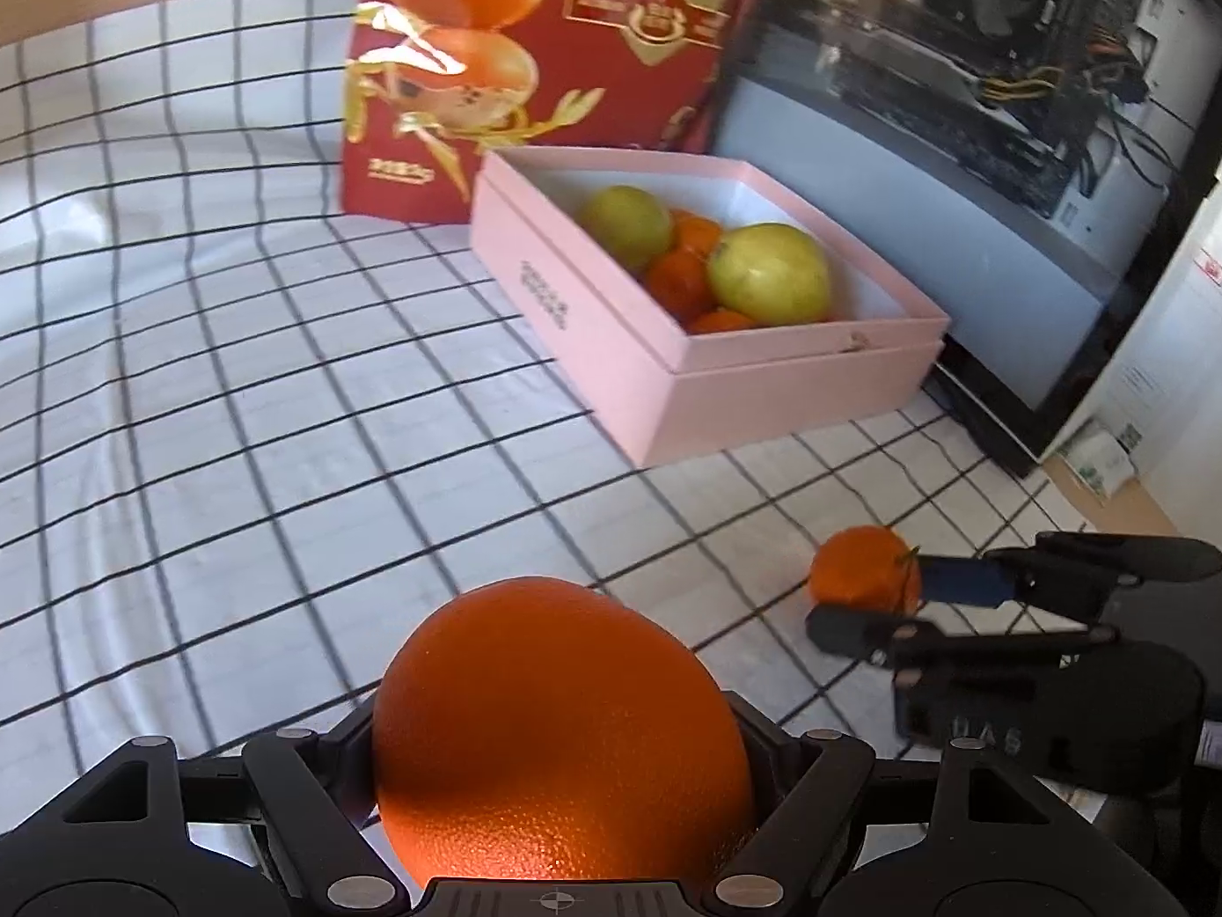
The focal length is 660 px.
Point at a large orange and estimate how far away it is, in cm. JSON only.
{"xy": [562, 737], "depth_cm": 10.0}
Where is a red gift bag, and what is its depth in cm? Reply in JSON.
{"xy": [518, 77], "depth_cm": 31.2}
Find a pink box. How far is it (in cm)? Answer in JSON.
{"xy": [729, 358], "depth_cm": 24.3}
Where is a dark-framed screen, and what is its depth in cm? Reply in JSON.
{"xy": [993, 138], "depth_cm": 34.4}
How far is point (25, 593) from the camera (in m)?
0.19
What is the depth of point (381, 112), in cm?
32.5
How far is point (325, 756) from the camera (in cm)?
9.7
